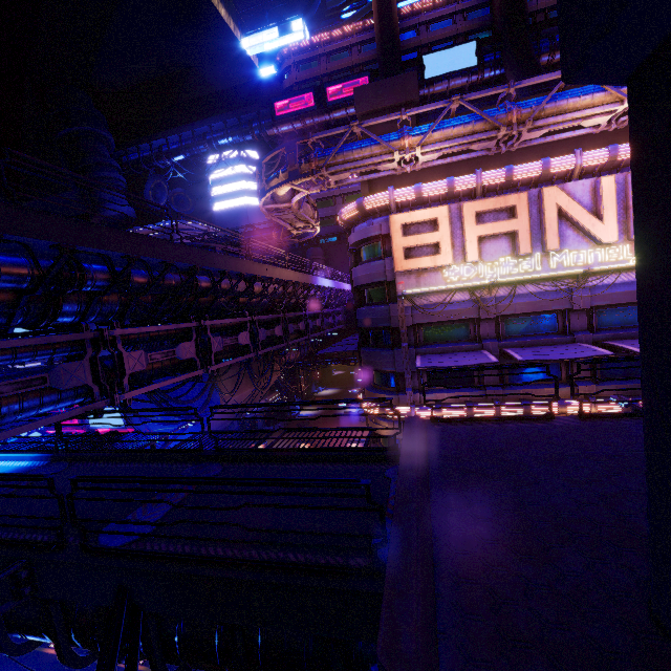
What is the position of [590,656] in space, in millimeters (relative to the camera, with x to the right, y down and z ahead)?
(1992, 2507, 2617)

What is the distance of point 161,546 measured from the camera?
18.2 feet

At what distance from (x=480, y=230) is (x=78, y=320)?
18982 mm

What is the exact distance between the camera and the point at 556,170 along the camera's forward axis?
1850 centimetres

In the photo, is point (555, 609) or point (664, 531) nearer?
point (664, 531)

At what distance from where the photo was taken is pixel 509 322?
21.1m

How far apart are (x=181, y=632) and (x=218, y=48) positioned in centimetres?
9085

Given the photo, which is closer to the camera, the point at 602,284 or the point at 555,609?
the point at 555,609

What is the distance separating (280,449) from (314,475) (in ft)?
4.86

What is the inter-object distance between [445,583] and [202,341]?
15.7m

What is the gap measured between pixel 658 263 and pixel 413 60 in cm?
5470

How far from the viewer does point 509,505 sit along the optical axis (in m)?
4.57

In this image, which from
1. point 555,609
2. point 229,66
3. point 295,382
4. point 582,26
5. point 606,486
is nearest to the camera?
point 582,26

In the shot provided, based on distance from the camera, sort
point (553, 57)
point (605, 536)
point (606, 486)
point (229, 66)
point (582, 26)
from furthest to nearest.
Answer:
point (229, 66) > point (553, 57) > point (606, 486) > point (605, 536) > point (582, 26)

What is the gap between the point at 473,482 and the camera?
5227 mm

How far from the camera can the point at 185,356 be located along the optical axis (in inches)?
568

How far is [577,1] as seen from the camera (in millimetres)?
2598

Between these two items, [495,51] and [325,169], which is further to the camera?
[495,51]

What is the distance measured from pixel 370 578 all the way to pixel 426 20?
65950mm

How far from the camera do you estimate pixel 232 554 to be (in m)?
5.18

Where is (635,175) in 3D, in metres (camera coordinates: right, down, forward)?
(2.28, -1.21, 2.55)

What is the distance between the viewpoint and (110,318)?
11859 mm

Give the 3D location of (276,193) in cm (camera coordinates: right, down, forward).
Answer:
(-390, -936, 2211)
